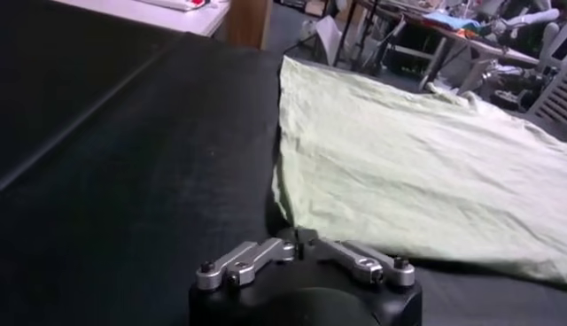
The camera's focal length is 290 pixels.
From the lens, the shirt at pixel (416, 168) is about 14 inches away.
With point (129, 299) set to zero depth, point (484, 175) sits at 8 inches.
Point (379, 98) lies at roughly 20 inches from the camera.
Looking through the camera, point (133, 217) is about 8 inches away.
